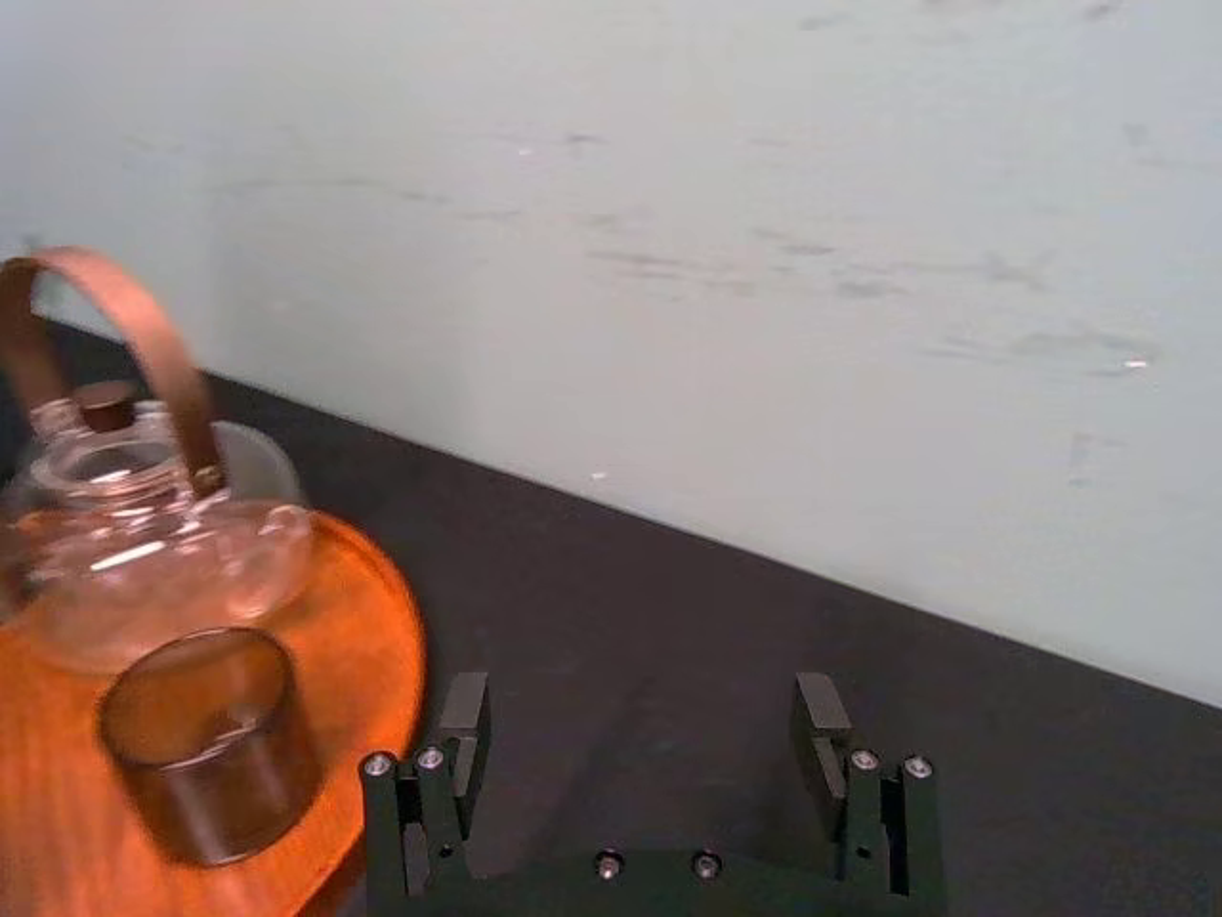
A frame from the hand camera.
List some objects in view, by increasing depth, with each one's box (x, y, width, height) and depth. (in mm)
1. round wooden tray: [0, 514, 426, 403], 282 mm
2. brown glass cup: [99, 629, 220, 236], 304 mm
3. glass teapot: [0, 248, 311, 424], 327 mm

